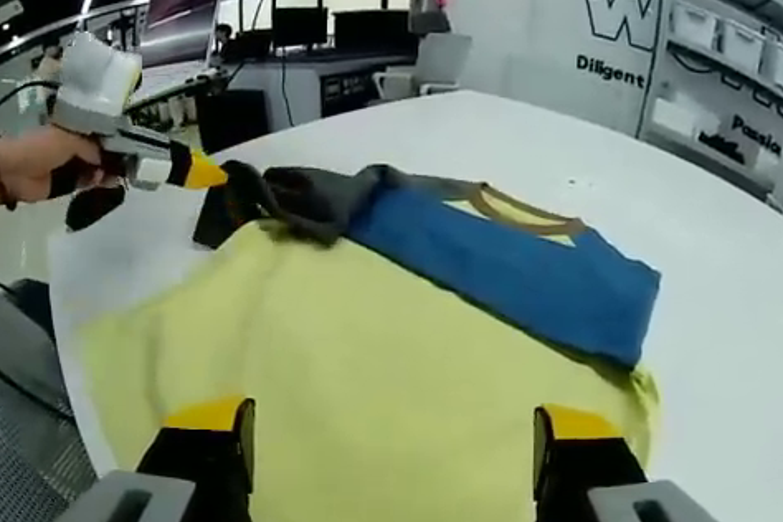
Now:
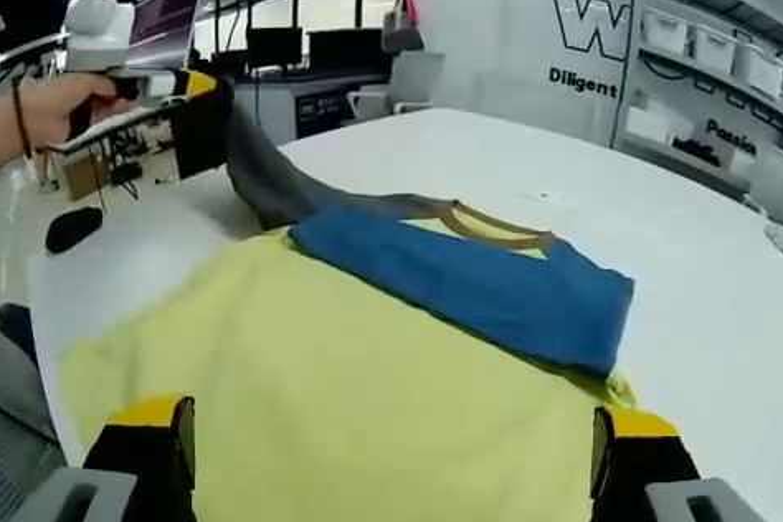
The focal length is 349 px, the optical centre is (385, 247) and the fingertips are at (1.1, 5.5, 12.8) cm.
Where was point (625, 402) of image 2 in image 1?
[647, 396]
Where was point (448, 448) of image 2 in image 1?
[473, 436]
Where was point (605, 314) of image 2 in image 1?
[631, 305]
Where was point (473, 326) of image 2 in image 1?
[501, 310]
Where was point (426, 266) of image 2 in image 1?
[454, 248]
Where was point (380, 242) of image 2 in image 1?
[409, 222]
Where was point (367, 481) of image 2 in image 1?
[391, 469]
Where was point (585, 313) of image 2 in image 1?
[612, 302]
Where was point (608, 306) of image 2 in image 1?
[635, 297]
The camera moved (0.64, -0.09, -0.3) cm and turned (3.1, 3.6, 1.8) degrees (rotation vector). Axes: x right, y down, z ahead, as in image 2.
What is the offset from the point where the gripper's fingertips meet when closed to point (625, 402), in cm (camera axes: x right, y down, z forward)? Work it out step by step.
In image 1: (647, 396)
Lens distortion: too large to triangulate
Depth ≈ 16.7 cm
Right of the camera ≈ 15.2 cm
Down from the camera ≈ 9.8 cm
From the fingertips = (right, down, depth) - fingertips = (15.2, 9.8, 16.7) - (1.1, 5.5, 12.8) = (14.1, 4.3, 3.9) cm
Between the fingers? no
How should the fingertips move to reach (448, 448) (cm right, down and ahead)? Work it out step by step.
In image 1: (473, 436)
Lens distortion: too large to triangulate
Depth ≈ 16.4 cm
Right of the camera ≈ 3.4 cm
Down from the camera ≈ 10.8 cm
From the fingertips = (right, down, depth) - fingertips = (3.4, 10.8, 16.4) - (1.1, 5.5, 12.8) = (2.3, 5.3, 3.6) cm
Between the fingers? no
